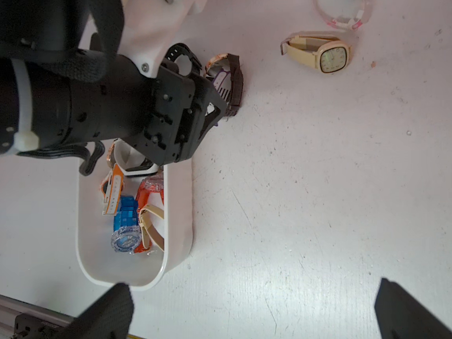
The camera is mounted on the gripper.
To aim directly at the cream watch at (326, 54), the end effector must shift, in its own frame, up.
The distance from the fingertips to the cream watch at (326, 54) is 25cm.
